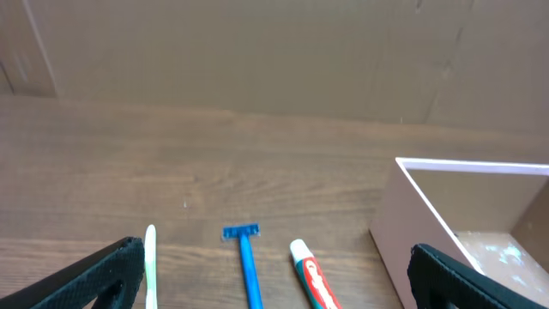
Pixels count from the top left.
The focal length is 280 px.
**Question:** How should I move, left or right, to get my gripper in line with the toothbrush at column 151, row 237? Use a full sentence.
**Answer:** For alignment with the toothbrush at column 151, row 237, the direction of travel is left.

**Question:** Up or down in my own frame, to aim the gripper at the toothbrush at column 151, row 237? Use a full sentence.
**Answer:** To aim directly at the toothbrush at column 151, row 237, the end effector must shift, in its own frame, down.

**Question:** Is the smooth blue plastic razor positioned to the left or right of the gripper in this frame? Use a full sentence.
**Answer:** With respect to the fingers, the smooth blue plastic razor is located on the left.

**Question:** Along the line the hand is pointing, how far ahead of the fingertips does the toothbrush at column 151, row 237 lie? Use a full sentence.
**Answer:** For the fingertips to be even with the toothbrush at column 151, row 237, the arm must advance 15 cm.

